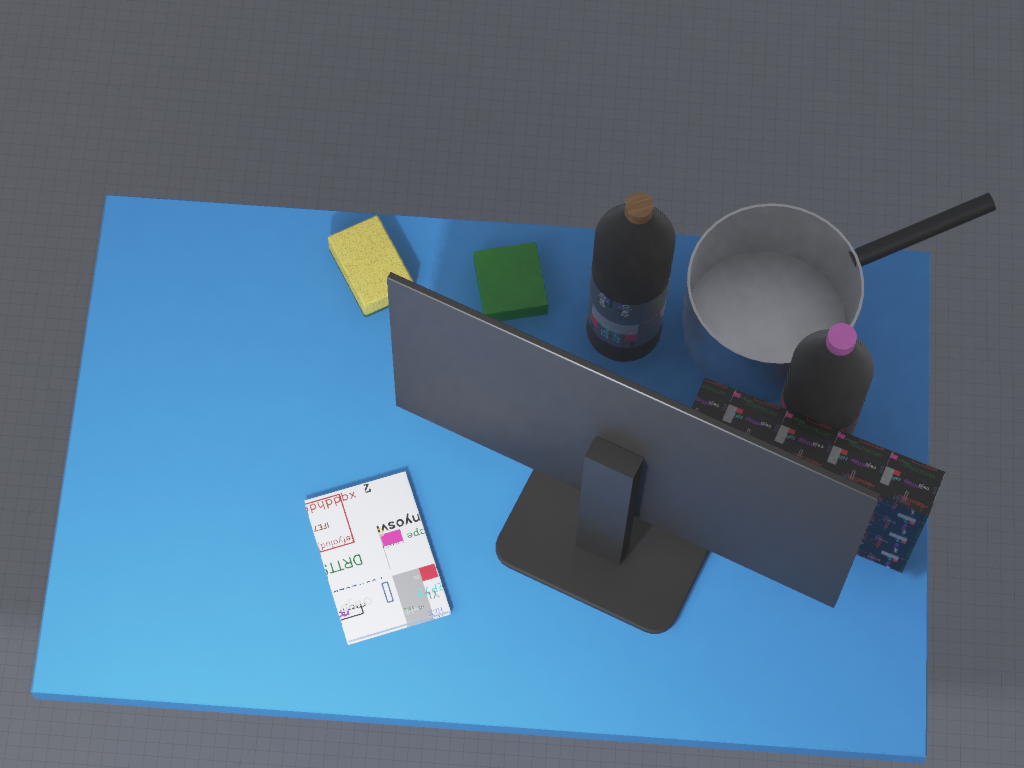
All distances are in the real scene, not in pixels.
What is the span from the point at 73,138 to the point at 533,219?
2.426 feet

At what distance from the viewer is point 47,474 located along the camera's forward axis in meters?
3.818

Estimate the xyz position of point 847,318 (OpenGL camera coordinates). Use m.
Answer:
(0.390, 0.076, -2.979)

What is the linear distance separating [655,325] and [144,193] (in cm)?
134.1

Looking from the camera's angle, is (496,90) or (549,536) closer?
(549,536)

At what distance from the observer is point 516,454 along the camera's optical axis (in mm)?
2787

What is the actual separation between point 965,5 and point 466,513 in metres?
1.676

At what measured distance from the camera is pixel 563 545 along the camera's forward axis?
113.00 inches

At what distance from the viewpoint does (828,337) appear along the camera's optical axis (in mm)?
2645

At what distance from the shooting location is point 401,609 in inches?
111.52

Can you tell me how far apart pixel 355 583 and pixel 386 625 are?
0.197ft

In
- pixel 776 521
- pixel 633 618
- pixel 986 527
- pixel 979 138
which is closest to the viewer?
pixel 776 521

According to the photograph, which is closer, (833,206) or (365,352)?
(365,352)

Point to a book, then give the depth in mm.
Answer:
(377, 558), 2856 mm

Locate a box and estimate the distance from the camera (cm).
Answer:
(510, 282), 298.1 cm

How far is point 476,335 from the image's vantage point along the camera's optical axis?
2551mm

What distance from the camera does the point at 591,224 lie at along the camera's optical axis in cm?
399.5

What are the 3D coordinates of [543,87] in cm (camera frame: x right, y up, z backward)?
(5.0, 47.4, -409.1)

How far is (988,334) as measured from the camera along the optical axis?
12.892ft
